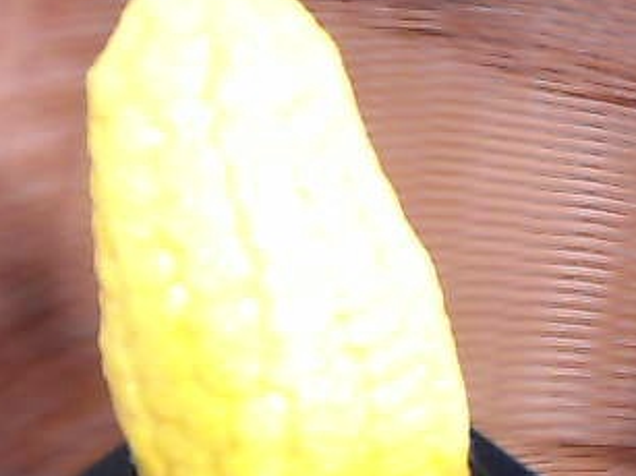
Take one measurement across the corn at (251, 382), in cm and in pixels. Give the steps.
Physical size ≈ 5.1 cm
Edge pixels: (116, 414), (451, 336)
Size in the image = √((451 - 116)² + (414 - 336)²) = 344 px
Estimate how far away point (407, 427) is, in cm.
13.5
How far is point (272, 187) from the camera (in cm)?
12.3
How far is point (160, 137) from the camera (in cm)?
12.1
